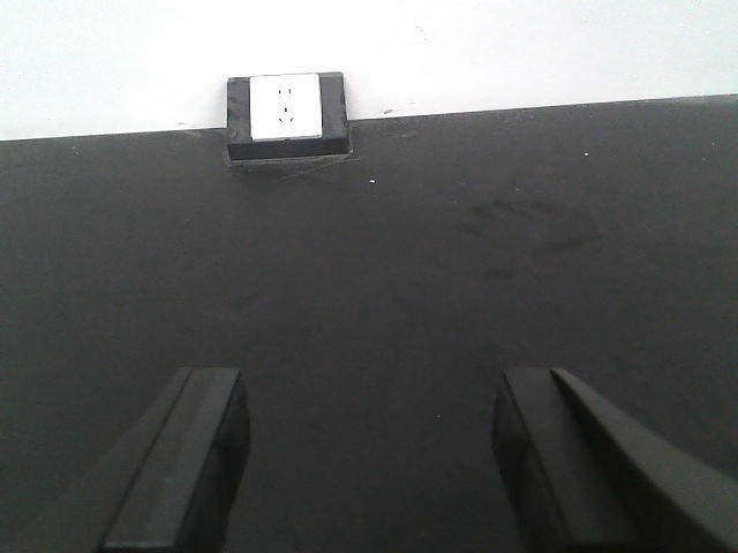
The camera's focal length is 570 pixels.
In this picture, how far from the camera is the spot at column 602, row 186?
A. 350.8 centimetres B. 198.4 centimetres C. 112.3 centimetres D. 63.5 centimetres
D. 63.5 centimetres
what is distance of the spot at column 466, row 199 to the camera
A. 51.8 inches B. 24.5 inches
B. 24.5 inches
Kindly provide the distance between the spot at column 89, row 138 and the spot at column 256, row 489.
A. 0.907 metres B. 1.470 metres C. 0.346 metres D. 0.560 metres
D. 0.560 metres
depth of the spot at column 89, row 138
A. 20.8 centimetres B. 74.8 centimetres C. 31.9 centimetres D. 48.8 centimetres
B. 74.8 centimetres
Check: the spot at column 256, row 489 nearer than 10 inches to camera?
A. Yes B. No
B. No
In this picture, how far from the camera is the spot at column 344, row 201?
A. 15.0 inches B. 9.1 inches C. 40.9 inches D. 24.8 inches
D. 24.8 inches
